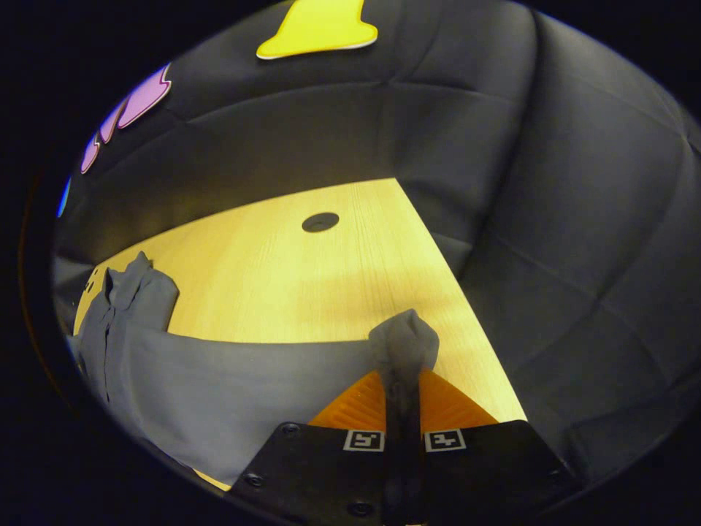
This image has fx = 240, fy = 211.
The picture puts the spot at (482, 209) at a depth of 15 inches.
Of the spot at (596, 250) and the spot at (524, 147), the camera is closer to the spot at (596, 250).
The direct distance between the spot at (223, 215) and the spot at (542, 421) works out to 33 inches.
Between the spot at (404, 284) and the spot at (596, 250), the distance is 12 inches.
From the viewpoint of this photo, the spot at (251, 135) is 12 inches away.
The 3D distance between the spot at (482, 209) and the spot at (524, 147) comes to 6 inches.
Checking the spot at (404, 284) against the spot at (223, 215), the one with less depth is the spot at (404, 284).
Seen from the camera, the spot at (542, 421) lies at a depth of 10 inches.
